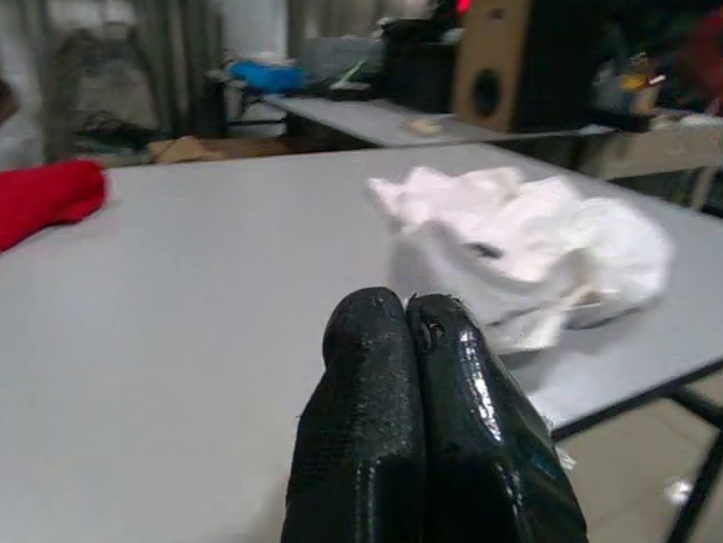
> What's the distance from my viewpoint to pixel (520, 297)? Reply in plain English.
In camera coordinates, pixel (520, 297) has a depth of 38.3 cm.
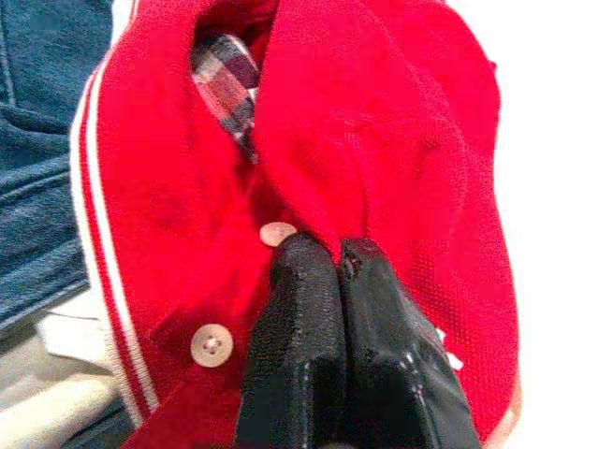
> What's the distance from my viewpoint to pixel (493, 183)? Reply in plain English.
In camera coordinates, pixel (493, 183) has a depth of 13.2 cm.
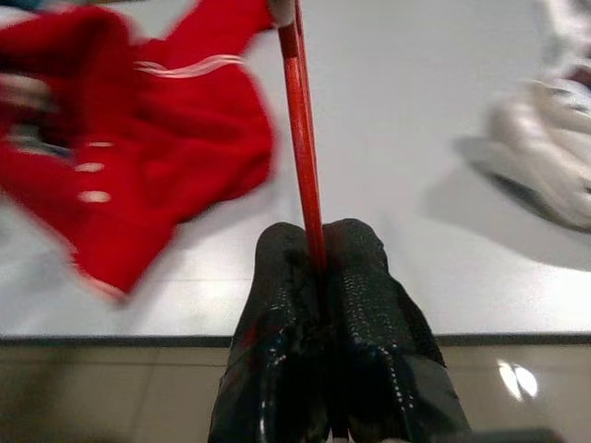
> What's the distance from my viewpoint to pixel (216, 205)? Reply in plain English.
In camera coordinates, pixel (216, 205) has a depth of 28.1 cm.
